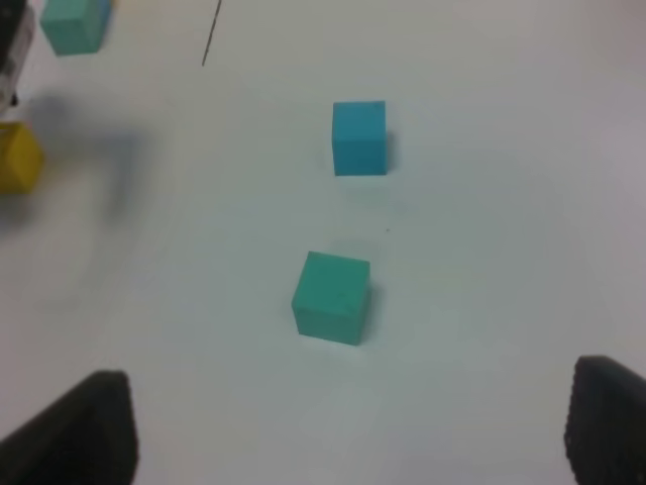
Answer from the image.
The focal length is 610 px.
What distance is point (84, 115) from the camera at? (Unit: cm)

54.0 cm or so.

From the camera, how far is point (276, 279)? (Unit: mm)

Roughly 426 mm from the viewpoint.

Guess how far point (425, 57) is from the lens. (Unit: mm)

It's 572 mm away.

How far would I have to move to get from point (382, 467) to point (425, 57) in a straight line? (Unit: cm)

Around 37.9 cm.

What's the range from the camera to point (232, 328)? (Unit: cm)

I'd say 40.3 cm.

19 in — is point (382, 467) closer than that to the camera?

Yes

